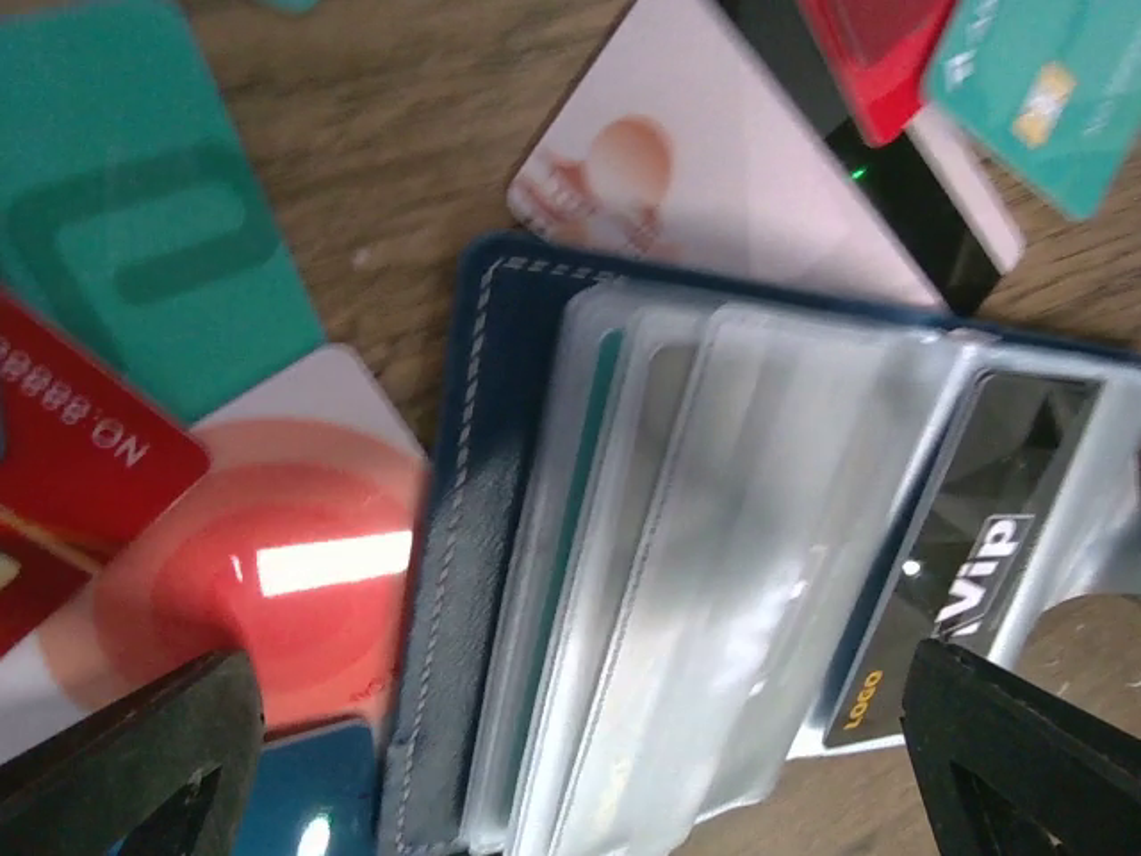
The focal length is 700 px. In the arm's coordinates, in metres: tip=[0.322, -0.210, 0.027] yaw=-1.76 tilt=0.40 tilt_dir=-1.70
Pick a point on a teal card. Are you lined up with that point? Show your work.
Teal card: pixel (139, 239)
Going straight down, the gripper lands at: (574, 676)
Gap right in the picture ~ -0.041 m
Gap up in the picture ~ 0.060 m
Picture right, in the arm's axes = (cos(yaw), sin(yaw)) = (cos(-1.76), sin(-1.76)) = (-0.188, -0.982)
Picture up, in the arm's axes = (-sin(yaw), cos(yaw)) = (0.982, -0.188)
Move = gap right * picture right + gap up * picture up = -0.041 * (-0.188, -0.982) + 0.060 * (0.982, -0.188) = (0.067, 0.029) m
Target = tip + move = (0.322, -0.210) + (0.067, 0.029) = (0.389, -0.181) m
Length of the move = sqrt(0.067**2 + 0.029**2) = 0.073 m
Lined up (within 0.02 m)? 0.073 >= 0.02, so no
